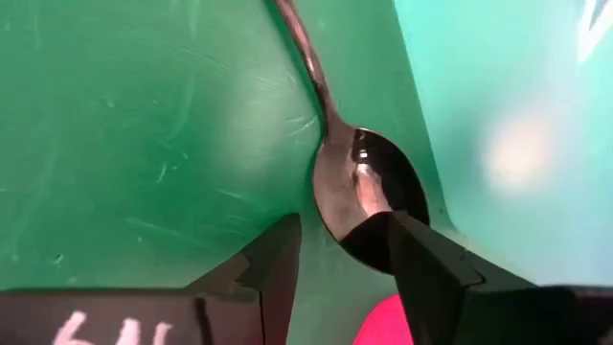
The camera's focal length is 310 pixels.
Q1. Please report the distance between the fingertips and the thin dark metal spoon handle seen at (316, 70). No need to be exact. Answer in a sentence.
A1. From the end effector fingertips to the thin dark metal spoon handle seen at (316, 70) it is 0.05 m.

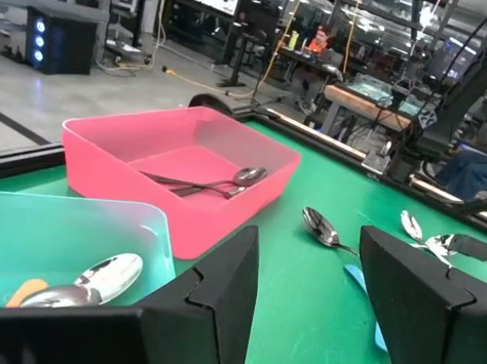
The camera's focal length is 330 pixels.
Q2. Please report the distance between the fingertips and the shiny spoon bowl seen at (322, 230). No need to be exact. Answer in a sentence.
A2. From the end effector fingertips to the shiny spoon bowl seen at (322, 230) it is 0.33 m.

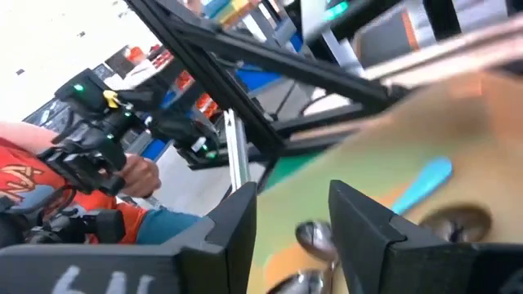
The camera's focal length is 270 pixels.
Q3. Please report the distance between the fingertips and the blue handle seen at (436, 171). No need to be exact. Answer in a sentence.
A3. From the end effector fingertips to the blue handle seen at (436, 171) it is 0.17 m.

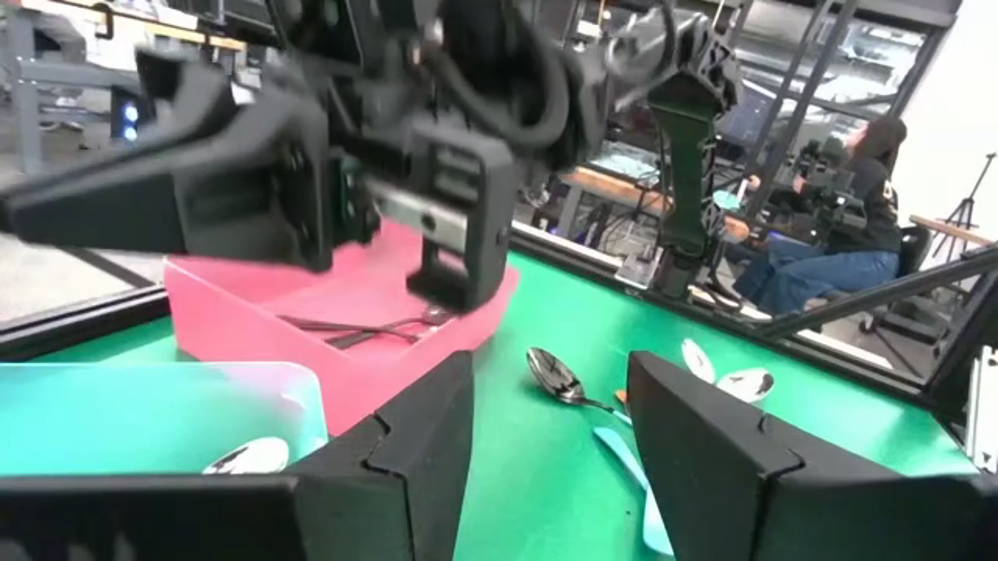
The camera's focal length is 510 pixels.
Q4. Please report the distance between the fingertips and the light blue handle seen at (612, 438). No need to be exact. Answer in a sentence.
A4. From the end effector fingertips to the light blue handle seen at (612, 438) it is 0.32 m.

